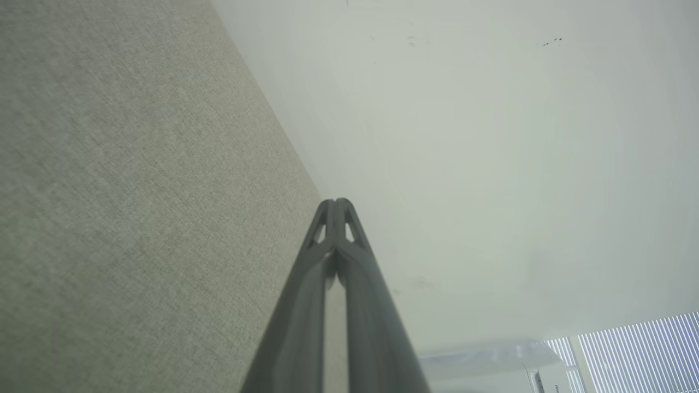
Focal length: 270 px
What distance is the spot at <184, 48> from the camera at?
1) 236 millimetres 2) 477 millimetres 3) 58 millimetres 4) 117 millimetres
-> 1
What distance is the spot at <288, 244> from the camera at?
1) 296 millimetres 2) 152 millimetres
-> 1
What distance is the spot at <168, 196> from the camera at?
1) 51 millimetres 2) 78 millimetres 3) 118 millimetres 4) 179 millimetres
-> 4
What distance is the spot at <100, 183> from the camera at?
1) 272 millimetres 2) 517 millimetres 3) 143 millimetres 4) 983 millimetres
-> 3
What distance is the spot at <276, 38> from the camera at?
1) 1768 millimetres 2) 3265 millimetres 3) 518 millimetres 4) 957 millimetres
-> 3
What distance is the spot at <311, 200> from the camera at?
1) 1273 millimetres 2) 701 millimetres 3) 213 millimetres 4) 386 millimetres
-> 4
